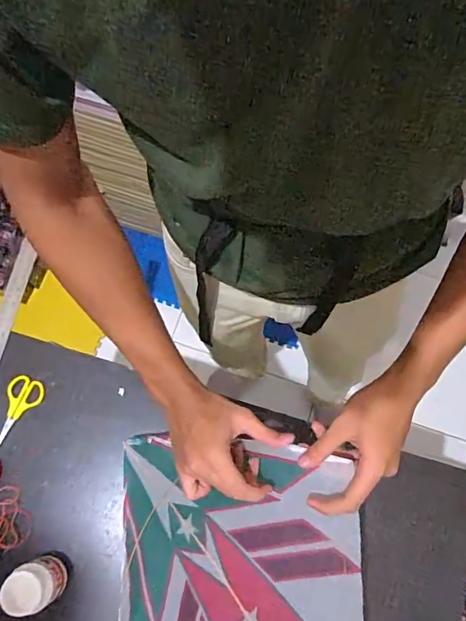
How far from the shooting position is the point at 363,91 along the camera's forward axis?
0.28 metres

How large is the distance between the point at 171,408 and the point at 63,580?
30.3 cm

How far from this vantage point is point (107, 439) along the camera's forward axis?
647 millimetres

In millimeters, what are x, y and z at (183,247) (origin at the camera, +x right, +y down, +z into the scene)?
(-54, -67, 500)

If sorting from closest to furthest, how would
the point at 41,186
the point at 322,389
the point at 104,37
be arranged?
the point at 104,37 → the point at 41,186 → the point at 322,389

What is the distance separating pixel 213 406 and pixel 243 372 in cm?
81.5

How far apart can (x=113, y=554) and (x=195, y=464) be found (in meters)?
0.26

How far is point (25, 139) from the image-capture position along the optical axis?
31.0 centimetres

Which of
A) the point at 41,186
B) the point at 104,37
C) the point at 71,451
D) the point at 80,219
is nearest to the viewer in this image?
the point at 104,37

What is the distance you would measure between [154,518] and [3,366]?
13.01 inches

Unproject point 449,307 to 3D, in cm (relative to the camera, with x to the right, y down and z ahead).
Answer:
(19.9, -0.1, 41.1)

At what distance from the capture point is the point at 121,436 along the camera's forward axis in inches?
25.62

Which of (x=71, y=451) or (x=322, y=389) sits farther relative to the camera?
(x=322, y=389)

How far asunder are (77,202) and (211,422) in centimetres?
25.0

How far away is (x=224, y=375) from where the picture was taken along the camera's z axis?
1.26 m

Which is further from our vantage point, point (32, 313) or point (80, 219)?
point (32, 313)

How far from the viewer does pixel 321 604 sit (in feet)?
1.39

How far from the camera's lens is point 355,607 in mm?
405

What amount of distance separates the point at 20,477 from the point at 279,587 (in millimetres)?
401

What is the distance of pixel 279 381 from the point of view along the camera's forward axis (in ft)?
4.26

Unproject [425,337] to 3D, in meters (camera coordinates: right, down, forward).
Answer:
(0.182, 0.027, 0.418)

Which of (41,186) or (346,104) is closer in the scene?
(346,104)

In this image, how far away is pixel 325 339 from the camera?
2.752 feet
